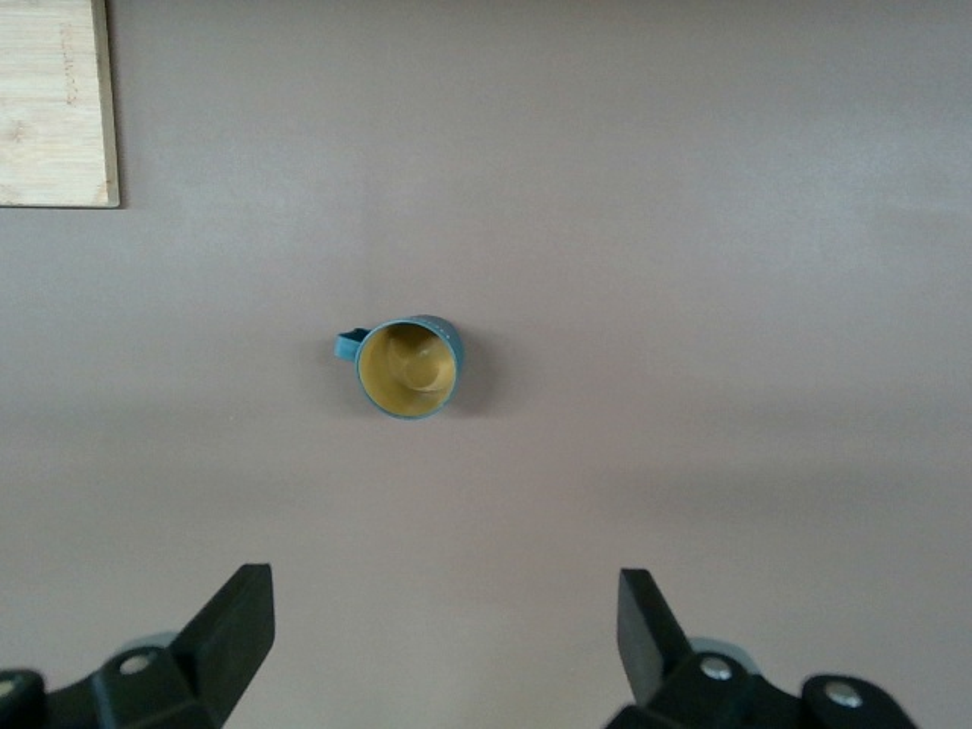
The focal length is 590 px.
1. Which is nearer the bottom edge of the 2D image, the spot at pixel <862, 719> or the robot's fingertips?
the spot at pixel <862, 719>
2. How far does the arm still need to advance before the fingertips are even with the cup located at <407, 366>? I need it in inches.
15.7 inches
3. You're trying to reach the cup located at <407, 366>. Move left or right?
left
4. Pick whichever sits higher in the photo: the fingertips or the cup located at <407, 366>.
the cup located at <407, 366>
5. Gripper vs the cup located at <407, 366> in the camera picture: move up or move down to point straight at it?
up
